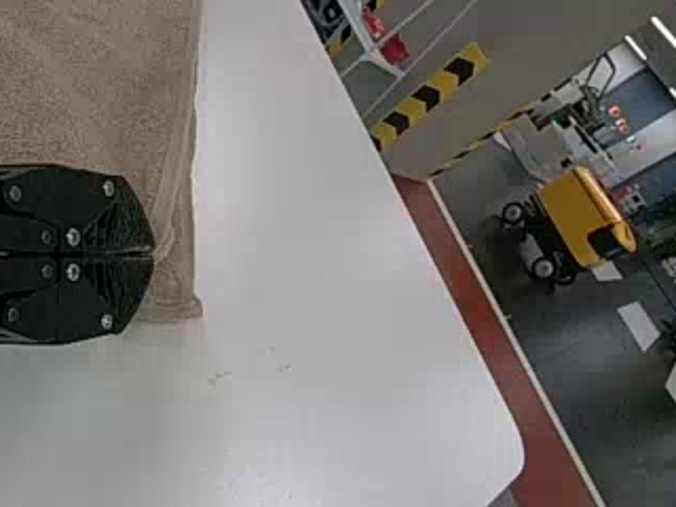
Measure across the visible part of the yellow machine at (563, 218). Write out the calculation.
Physical span ≈ 71.2 cm
Opposite edges: (547, 187), (589, 267)
Span in pixels = sqrt((589 - 547)^2 + (267 - 187)^2) = 90 px
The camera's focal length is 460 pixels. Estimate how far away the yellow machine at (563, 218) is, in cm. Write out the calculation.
Distance from the camera = focal length * physical span / span in pixels = 460 * 71.2 / 90 = 363.9 cm
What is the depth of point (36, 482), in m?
0.169
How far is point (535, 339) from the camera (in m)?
3.031
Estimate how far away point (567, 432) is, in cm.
260.6
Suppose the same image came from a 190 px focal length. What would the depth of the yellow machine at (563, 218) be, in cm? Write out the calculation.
Distance from the camera = focal length * physical span / span in pixels = 190 * 71.2 / 90 = 150.3 cm
